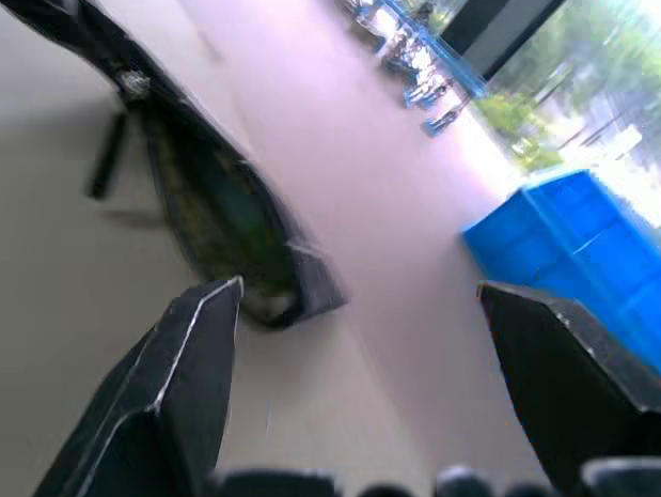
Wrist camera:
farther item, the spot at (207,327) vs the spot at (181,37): the spot at (181,37)
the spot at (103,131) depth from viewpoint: 229 mm
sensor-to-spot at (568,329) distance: 71 mm
